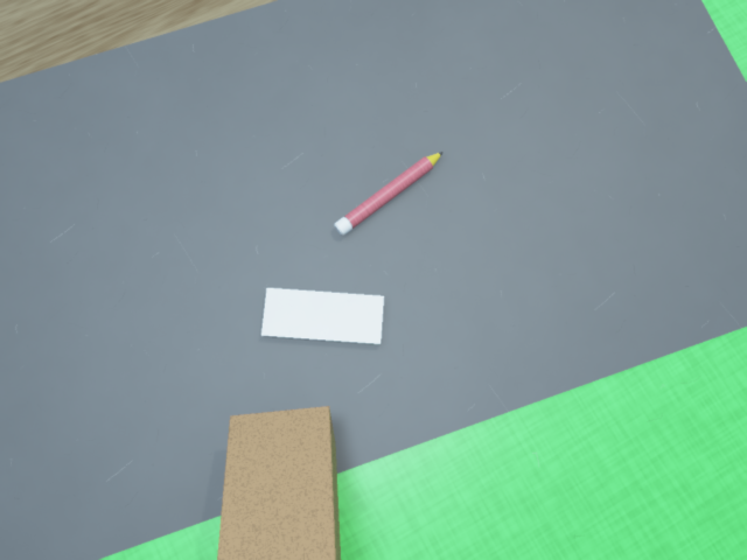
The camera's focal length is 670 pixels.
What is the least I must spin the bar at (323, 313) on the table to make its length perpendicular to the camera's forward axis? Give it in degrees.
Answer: 4
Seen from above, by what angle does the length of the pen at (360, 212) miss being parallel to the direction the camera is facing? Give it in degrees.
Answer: 52
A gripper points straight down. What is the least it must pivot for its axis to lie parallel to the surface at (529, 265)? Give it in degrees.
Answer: 90
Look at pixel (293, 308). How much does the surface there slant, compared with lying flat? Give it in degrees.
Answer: 0
